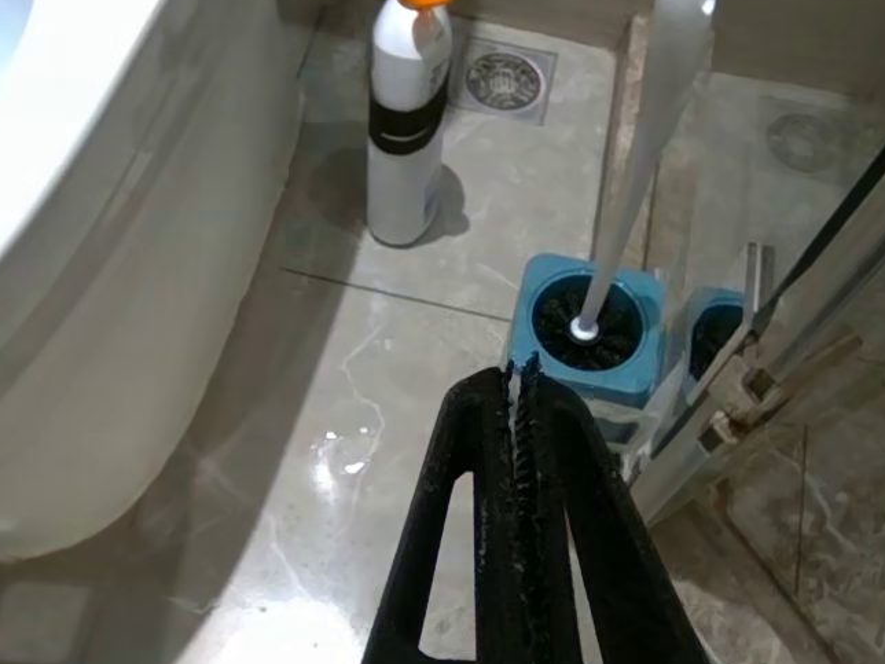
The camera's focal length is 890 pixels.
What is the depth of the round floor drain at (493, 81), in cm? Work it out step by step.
Actual size ≈ 8.1 cm
Edge pixels: (466, 81), (542, 81)
Apparent size = 542 − 466 = 76 px
Distance = focal length × actual size / apparent size = 890 × 8.1 / 76 = 94.9 cm
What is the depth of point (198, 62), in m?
0.483
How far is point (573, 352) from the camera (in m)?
0.619
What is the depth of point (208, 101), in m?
0.566
